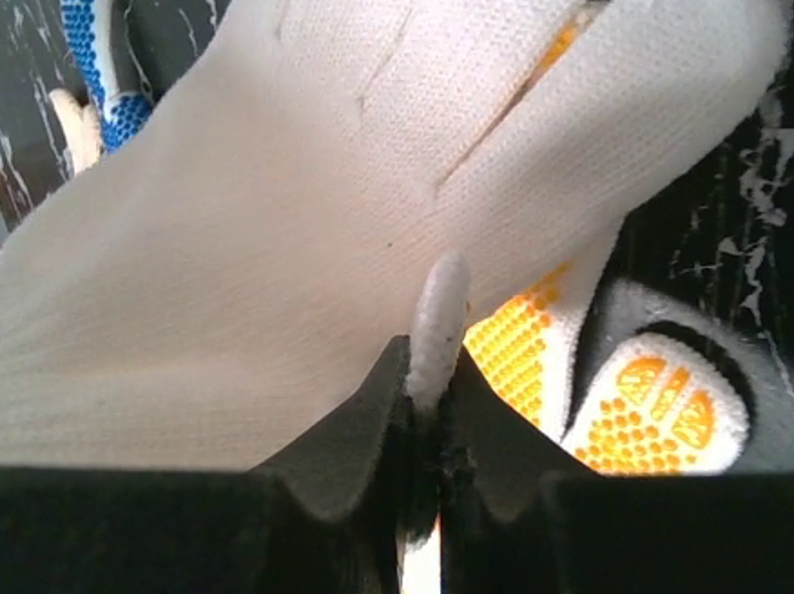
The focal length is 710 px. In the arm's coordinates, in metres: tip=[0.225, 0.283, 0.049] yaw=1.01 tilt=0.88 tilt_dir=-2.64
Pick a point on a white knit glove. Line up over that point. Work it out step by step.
White knit glove: at (209, 288)
Going straight down, the gripper lands at: (489, 321)
Gap right in the picture ~ -0.056 m
Gap up in the picture ~ 0.000 m
Picture right, in the arm's axes = (cos(yaw), sin(yaw)) = (cos(1.01), sin(1.01)) = (0.532, 0.847)
Picture up, in the arm's axes = (-sin(yaw), cos(yaw)) = (-0.847, 0.532)
Move = gap right * picture right + gap up * picture up = -0.056 * (0.532, 0.847) + 0.000 * (-0.847, 0.532) = (-0.030, -0.047) m
New position = tip + move = (0.225, 0.283) + (-0.030, -0.047) = (0.195, 0.236) m
Length of the move = sqrt((-0.030)**2 + (-0.047)**2) = 0.056 m
Already lined up (within 0.02 m)? 0.056 >= 0.02, so no
